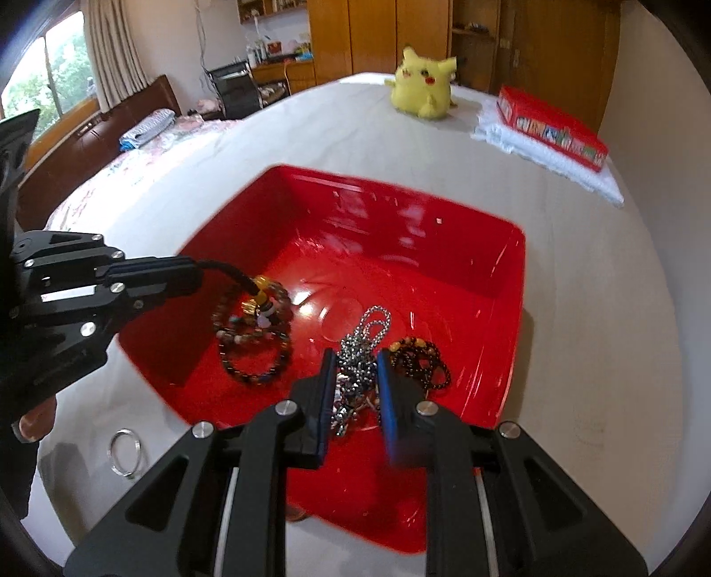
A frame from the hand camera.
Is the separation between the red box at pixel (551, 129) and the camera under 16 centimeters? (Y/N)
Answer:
N.
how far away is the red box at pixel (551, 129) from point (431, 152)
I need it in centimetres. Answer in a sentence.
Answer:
The Euclidean distance from point (431, 152) to the red box at pixel (551, 129) measures 28.4 centimeters.
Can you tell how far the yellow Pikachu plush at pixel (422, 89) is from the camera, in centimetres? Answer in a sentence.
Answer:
The yellow Pikachu plush at pixel (422, 89) lies at roughly 41.1 centimeters from the camera.
